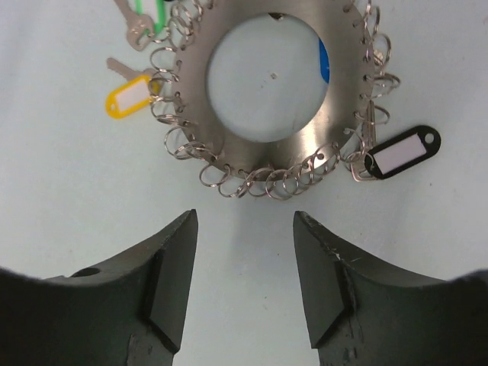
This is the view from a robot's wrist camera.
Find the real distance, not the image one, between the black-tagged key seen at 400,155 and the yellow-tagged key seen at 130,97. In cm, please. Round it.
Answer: 21
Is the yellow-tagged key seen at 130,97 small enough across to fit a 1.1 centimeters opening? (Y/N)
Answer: N.
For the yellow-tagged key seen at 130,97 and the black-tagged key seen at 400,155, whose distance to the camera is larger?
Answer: yellow-tagged key
